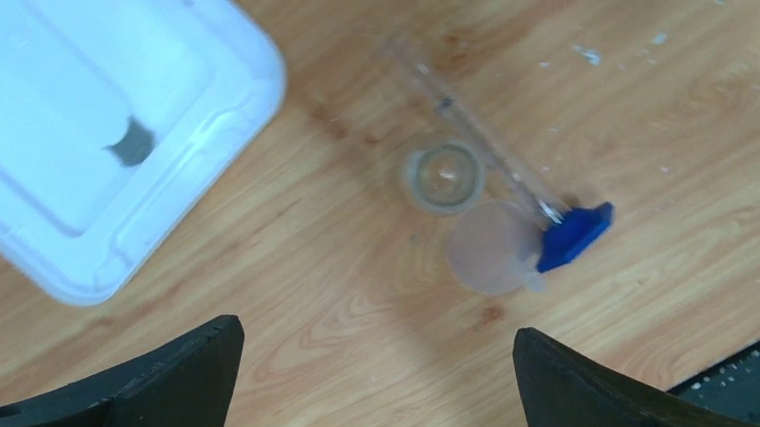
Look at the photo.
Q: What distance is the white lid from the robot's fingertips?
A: 29.6 cm, roughly.
